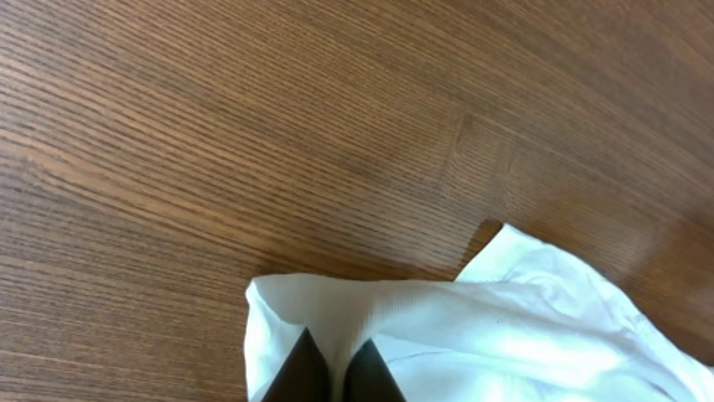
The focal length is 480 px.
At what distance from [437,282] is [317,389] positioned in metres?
0.17

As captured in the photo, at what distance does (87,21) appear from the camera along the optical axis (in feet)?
0.53

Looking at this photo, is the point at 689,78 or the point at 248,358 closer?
the point at 248,358

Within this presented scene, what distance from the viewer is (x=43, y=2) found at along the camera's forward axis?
0.16m

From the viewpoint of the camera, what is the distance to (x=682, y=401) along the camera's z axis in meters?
0.31

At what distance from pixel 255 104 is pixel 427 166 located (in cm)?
8.7

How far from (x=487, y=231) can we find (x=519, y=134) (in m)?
0.06

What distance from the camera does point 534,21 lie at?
25.4 centimetres

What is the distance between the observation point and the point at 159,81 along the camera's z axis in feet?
0.57

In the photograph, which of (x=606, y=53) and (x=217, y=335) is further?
(x=606, y=53)

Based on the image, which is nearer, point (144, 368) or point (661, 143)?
point (144, 368)

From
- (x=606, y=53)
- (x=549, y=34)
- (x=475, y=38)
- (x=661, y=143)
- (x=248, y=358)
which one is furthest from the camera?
(x=661, y=143)

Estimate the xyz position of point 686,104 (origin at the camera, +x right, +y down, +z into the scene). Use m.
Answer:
(0.217, -0.063, 0.316)

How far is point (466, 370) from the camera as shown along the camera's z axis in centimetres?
23.9

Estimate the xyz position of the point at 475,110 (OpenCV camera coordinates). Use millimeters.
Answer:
(59, -46, 240)

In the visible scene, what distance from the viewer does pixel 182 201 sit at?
0.18 meters

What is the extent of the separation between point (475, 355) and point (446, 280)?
4.0cm

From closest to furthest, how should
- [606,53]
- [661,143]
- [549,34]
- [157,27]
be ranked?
[157,27] → [549,34] → [606,53] → [661,143]

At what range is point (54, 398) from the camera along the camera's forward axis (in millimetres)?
167

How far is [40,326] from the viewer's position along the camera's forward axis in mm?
163

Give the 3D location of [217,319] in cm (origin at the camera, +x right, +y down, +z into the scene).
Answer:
(-5.6, 4.7, 19.0)

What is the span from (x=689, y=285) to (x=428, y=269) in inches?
8.38
